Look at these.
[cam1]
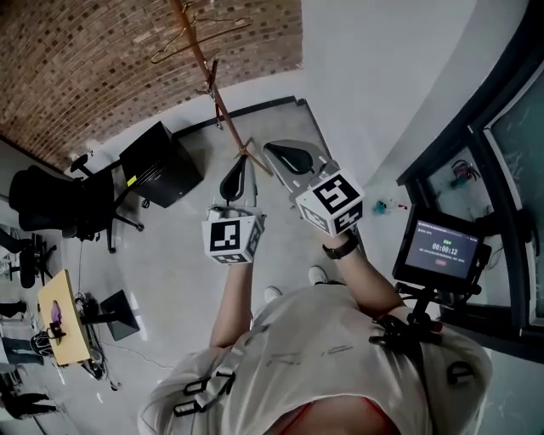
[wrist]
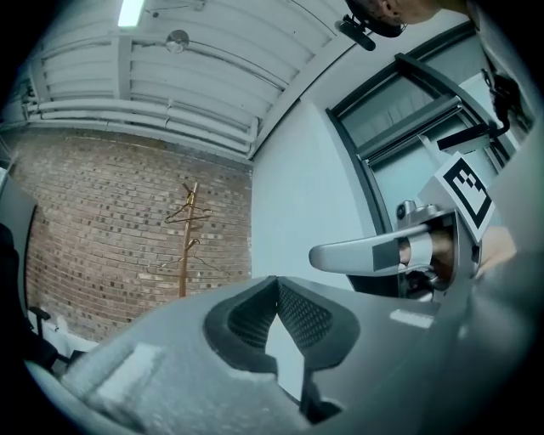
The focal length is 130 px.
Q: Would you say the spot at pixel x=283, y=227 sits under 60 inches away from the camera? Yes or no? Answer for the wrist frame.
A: Yes
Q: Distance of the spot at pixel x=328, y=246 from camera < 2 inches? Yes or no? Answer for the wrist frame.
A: No
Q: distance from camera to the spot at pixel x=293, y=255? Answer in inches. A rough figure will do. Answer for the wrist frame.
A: 32 inches
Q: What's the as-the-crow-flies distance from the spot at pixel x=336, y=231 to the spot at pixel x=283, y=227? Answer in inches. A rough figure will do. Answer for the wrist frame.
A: 17 inches
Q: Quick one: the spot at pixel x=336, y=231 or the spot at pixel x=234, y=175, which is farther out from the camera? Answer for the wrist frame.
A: The spot at pixel x=234, y=175
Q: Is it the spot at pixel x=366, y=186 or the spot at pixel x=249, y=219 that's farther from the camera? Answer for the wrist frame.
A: The spot at pixel x=249, y=219
